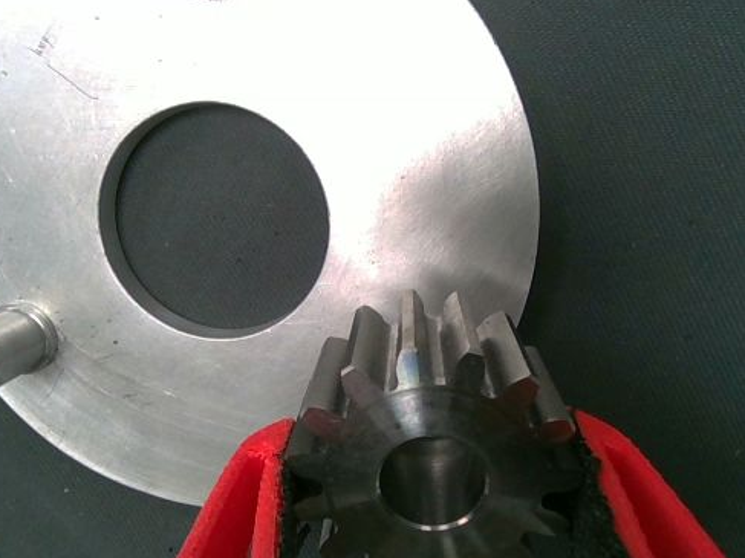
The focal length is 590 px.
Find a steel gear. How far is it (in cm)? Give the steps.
Pixel: (430, 450)
Opposite edges: (304, 403), (576, 487)
Span in the image = sqrt((576 - 304)^2 + (487 - 403)^2) = 285 px
Real span: about 3.9 cm
Distance from the camera = focal length * real span / span in the image = 590 * 3.9 / 285 = 8.1 cm
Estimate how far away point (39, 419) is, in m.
0.135
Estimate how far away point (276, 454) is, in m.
0.083
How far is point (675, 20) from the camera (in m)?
0.113
